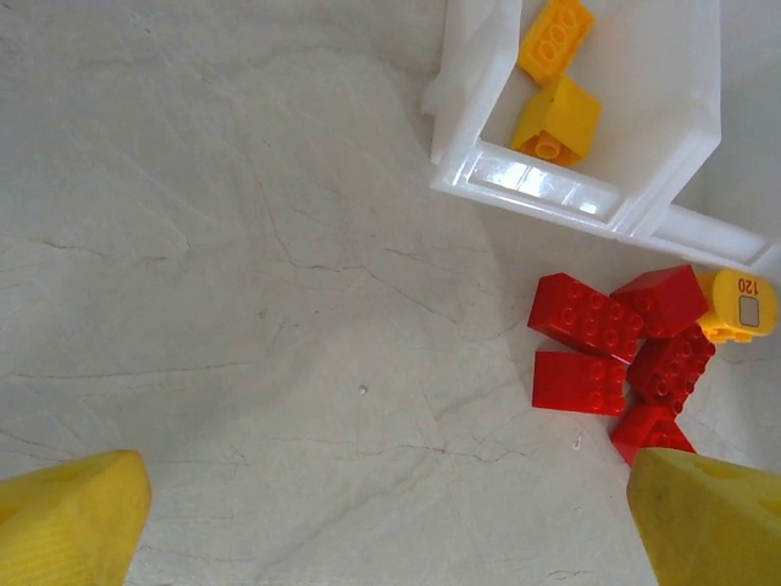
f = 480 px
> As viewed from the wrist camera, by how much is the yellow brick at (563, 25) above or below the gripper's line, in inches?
Up by 3.7 inches
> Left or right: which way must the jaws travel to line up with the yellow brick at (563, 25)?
Right
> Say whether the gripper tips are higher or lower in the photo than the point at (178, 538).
Higher
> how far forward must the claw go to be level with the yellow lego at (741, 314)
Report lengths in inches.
7.7 inches
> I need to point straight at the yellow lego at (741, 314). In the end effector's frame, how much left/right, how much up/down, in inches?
Right by 8.9 inches, then down by 2.8 inches
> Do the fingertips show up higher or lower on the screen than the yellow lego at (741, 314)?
Lower
